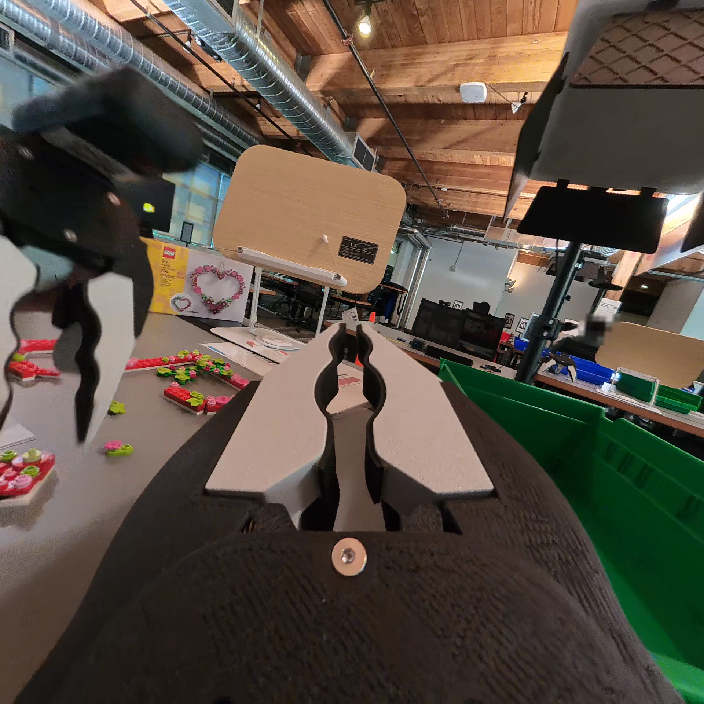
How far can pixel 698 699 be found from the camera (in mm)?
103

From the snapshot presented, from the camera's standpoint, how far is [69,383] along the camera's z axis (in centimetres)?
28.9

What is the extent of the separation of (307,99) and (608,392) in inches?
154.01

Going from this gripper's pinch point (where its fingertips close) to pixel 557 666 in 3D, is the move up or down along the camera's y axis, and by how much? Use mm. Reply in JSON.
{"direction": "down", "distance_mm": 55}

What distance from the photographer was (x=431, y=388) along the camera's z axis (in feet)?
0.304

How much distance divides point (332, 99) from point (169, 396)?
18.289ft

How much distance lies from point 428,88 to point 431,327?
2.543m

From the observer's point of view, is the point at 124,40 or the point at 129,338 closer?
the point at 129,338

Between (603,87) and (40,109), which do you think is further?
(603,87)

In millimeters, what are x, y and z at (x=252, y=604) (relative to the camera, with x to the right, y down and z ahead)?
(-15, 38, 45)

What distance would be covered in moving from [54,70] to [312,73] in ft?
13.709

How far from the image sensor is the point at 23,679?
10.6 cm

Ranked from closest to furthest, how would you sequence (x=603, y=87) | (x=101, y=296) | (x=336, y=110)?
(x=101, y=296)
(x=603, y=87)
(x=336, y=110)

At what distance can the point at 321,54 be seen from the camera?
3611 millimetres

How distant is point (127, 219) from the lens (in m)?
0.196

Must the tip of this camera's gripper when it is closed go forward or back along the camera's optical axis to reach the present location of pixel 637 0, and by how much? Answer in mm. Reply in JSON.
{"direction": "forward", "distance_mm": 51}

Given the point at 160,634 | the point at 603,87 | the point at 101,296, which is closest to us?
the point at 160,634

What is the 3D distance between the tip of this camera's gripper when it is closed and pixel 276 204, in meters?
0.518

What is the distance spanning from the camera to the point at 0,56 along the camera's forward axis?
430.3 cm

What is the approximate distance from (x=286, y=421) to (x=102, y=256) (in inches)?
7.19

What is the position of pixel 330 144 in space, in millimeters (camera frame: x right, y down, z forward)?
(-295, -2802, 3991)

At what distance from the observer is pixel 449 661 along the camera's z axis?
0.130 feet

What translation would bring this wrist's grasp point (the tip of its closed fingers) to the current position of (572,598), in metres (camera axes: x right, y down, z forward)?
(0.036, 0.054, -0.105)

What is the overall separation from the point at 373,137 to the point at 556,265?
535.2cm

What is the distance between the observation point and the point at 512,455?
0.235ft

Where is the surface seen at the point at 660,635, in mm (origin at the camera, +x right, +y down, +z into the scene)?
(206, 189, 197)

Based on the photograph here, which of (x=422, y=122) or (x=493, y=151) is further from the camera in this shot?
(x=422, y=122)
